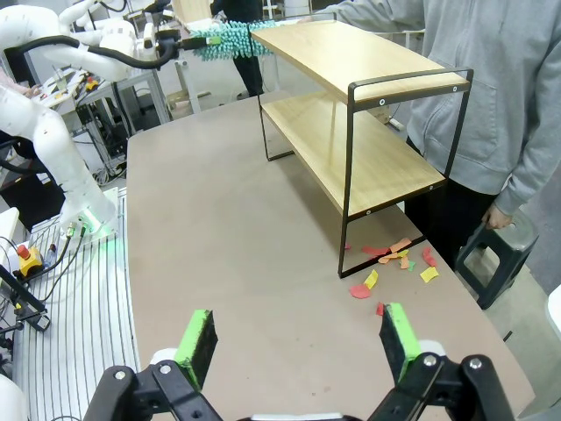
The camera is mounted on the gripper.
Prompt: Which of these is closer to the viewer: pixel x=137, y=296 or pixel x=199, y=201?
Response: pixel x=137, y=296

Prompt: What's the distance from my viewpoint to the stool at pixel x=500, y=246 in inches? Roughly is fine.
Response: 28

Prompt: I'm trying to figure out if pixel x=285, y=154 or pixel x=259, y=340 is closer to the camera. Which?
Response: pixel x=259, y=340

